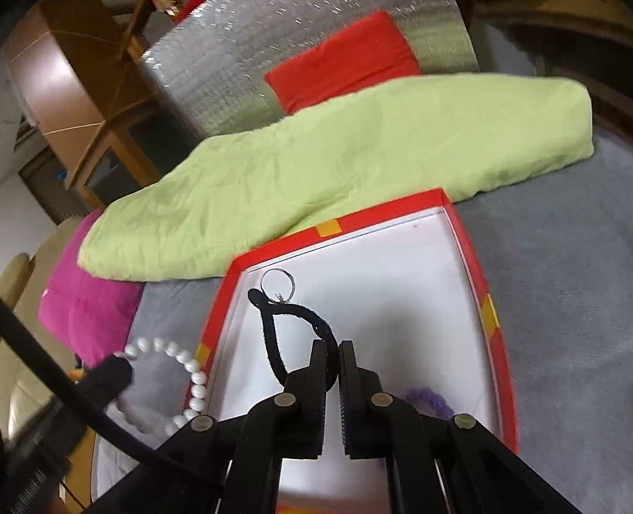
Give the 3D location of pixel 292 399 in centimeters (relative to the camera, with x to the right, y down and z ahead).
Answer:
(-0.8, 4.5, 7.6)

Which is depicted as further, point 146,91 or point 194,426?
point 146,91

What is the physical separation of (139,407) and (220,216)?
0.995 feet

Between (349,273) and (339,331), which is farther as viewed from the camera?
(349,273)

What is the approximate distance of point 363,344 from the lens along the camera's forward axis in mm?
197

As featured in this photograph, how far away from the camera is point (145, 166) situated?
72.8 centimetres

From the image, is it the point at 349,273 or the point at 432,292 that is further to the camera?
the point at 349,273

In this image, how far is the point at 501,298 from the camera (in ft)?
0.553

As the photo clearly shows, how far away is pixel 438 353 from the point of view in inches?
6.42

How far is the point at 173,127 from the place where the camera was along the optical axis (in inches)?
31.85

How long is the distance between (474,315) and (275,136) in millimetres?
470

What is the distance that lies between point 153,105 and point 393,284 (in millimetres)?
1040

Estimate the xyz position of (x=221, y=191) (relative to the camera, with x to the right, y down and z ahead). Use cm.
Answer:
(-13.8, -9.6, 36.4)

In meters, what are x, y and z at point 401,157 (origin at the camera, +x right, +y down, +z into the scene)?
(0.092, -0.111, 0.270)

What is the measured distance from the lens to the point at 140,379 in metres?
0.321

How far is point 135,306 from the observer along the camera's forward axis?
1.524 ft

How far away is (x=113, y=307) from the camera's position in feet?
1.409

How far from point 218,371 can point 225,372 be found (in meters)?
0.013

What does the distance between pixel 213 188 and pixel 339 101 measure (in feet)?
0.999

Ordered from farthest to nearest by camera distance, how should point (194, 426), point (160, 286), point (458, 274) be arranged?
point (160, 286) → point (458, 274) → point (194, 426)

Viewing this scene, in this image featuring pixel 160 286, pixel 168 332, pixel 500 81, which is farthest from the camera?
pixel 160 286

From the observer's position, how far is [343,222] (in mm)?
279
